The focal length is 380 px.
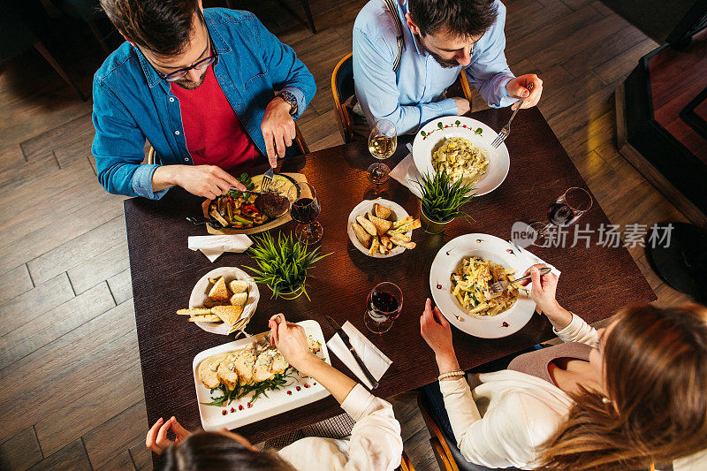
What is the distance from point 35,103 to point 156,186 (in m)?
2.75

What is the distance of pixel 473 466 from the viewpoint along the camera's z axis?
1477 millimetres

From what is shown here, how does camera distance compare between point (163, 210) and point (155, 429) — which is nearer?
point (155, 429)

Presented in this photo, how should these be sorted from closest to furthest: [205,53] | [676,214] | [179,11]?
[179,11], [205,53], [676,214]

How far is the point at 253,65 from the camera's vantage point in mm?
1720

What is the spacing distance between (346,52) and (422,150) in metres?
2.29

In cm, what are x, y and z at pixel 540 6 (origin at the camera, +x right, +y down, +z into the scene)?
(185, -227, 376)

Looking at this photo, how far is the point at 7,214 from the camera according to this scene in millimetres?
2842

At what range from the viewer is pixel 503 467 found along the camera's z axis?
1.26 metres

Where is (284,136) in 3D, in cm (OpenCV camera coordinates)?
(-30, -43, 163)

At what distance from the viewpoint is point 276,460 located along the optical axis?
36.9 inches

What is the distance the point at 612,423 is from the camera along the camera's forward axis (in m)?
1.08

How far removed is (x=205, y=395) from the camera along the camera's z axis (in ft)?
4.18

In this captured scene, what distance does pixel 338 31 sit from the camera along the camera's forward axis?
360 cm

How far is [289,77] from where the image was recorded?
1.86m

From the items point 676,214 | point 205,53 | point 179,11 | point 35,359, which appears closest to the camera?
point 179,11

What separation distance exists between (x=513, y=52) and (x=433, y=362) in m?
3.28

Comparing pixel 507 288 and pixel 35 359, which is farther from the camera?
pixel 35 359

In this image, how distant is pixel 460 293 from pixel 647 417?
620 mm

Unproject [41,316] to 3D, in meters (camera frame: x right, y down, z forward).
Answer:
(-2.10, 0.55, 2.55)

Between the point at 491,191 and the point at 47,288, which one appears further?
the point at 47,288

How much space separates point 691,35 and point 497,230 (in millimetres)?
3353

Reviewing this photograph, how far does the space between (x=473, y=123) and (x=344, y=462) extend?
147cm
